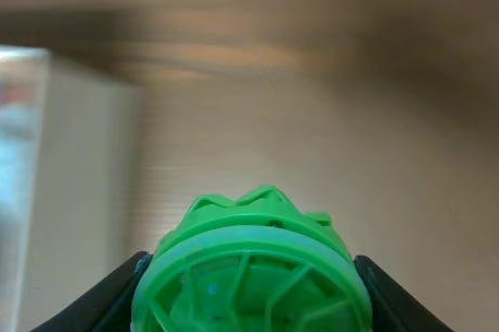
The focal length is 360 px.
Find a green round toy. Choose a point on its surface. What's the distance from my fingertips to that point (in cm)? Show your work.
Where the fingertips would meet: at (247, 283), depth ~ 9.5 cm
Green round toy: at (249, 287), depth ~ 7.4 cm
Ahead = object depth - fingertip depth = 7.4 - 9.5 = -2.1 cm
Right of the fingertips ~ 0.1 cm
Down from the fingertips ~ -0.7 cm
Total distance = sqrt(ahead**2 + right**2 + down**2) = sqrt((-2.1)**2 + 0.1**2 + (-0.7)**2) = 2.2 cm
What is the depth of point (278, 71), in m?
0.245
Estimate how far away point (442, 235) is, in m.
0.224
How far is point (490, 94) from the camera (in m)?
0.220
